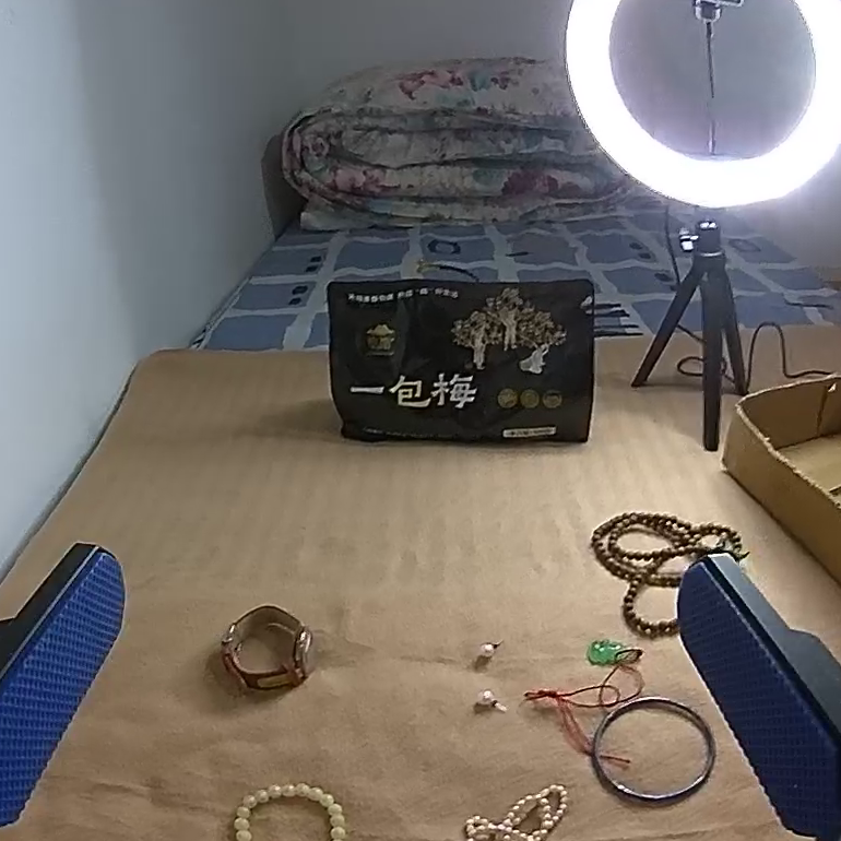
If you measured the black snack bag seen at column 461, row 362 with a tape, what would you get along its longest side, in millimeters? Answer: ~235mm
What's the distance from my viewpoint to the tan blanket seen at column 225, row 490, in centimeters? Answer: ~56.4cm
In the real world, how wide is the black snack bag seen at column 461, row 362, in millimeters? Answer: ~144mm
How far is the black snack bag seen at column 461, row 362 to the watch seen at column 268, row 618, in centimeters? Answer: ~28.5cm
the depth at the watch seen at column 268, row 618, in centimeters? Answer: ~41.8cm
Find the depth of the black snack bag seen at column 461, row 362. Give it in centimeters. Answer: ~59.6cm
